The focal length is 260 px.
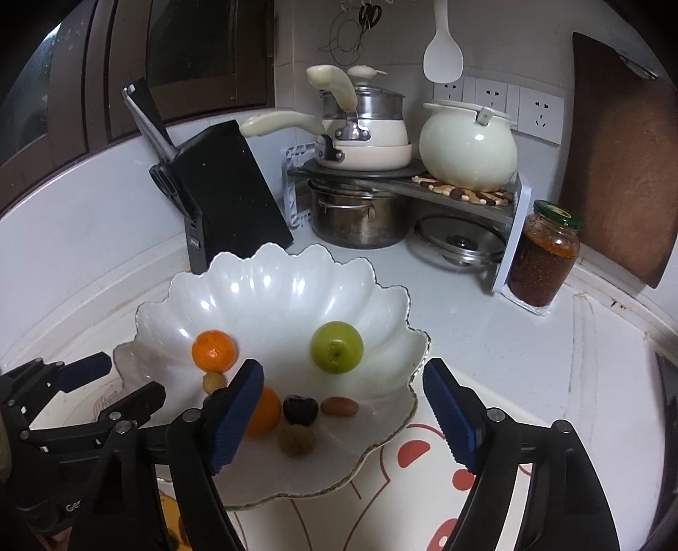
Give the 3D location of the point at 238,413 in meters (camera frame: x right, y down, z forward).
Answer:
(-0.039, 0.046, 0.086)

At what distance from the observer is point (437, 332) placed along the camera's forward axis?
297 mm

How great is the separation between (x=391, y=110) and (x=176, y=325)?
0.435m

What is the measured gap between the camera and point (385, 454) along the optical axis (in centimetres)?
18.5

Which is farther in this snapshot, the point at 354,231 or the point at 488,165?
the point at 354,231

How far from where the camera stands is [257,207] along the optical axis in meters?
0.362

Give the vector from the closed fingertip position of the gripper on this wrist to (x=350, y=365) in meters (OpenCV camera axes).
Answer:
(0.005, 0.029, 0.095)

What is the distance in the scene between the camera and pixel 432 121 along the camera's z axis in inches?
12.25

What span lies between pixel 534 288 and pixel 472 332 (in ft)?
0.433

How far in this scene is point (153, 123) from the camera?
19.1 cm

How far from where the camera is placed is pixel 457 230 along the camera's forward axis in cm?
41.5

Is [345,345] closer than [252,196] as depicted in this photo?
Yes

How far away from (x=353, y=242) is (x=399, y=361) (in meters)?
0.272

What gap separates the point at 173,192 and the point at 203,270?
12.6 centimetres

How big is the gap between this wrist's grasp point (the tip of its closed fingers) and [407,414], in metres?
0.055

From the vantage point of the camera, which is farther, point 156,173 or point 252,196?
point 252,196

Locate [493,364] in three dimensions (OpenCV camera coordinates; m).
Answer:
(0.171, 0.082, 0.254)

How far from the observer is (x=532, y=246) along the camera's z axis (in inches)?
11.34

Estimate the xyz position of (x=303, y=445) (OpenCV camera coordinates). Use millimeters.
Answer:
(-29, 112, 166)

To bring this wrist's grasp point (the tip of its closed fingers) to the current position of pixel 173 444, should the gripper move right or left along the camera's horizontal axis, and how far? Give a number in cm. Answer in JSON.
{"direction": "left", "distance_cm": 5.2}

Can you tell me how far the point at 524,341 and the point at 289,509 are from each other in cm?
32.2

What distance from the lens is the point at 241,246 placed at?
0.364m

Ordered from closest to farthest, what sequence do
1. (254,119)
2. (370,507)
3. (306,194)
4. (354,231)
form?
1. (370,507)
2. (254,119)
3. (354,231)
4. (306,194)

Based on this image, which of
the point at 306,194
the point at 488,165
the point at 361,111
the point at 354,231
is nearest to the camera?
the point at 488,165

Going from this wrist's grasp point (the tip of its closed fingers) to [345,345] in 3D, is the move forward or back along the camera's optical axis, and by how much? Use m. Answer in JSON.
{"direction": "forward", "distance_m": 0.092}

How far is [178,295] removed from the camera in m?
0.263

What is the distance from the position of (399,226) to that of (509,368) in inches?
11.62
